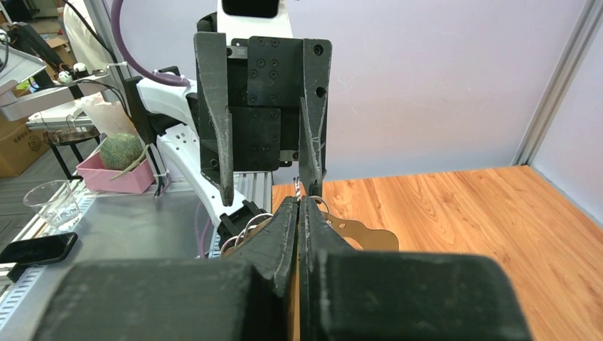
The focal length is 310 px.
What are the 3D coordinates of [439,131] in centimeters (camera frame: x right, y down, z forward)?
(37.7, -9.9, 81.5)

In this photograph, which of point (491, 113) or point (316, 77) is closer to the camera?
point (316, 77)

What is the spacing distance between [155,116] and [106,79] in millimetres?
226

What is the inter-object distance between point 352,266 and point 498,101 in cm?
91.4

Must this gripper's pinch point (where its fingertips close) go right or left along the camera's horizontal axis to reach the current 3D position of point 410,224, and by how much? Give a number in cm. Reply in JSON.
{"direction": "right", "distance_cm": 25.8}

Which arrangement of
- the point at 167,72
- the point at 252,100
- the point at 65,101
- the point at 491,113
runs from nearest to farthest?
the point at 252,100
the point at 167,72
the point at 65,101
the point at 491,113

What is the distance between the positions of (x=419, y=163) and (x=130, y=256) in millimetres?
765

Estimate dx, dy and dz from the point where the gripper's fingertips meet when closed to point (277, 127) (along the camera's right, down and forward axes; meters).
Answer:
(-0.010, -0.049, 0.082)

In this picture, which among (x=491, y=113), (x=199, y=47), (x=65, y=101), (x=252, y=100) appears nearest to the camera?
(x=199, y=47)

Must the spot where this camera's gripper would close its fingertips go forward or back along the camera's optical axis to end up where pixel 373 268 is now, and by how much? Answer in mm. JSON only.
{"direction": "back", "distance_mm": 116}

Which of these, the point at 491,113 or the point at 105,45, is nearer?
the point at 105,45

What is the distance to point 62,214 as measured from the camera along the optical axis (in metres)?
0.71

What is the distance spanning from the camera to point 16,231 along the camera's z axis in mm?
1862

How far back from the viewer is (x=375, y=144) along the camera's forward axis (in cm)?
82.6

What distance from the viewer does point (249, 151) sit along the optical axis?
0.23 m

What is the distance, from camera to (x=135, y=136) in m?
0.82

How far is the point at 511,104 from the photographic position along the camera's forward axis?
0.78 m

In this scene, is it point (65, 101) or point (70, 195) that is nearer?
point (65, 101)

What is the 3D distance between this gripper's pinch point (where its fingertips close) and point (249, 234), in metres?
0.37

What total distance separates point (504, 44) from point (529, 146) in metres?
0.32

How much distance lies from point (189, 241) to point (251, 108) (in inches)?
20.65

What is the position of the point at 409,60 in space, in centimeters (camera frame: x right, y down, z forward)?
(25.6, -25.1, 70.3)

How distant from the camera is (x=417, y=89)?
744mm

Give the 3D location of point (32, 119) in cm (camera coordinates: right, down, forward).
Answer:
(-99.3, -18.3, 112.7)

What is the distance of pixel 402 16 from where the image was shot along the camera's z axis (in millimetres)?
649

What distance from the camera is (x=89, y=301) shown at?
3.2cm

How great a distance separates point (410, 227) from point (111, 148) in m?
0.77
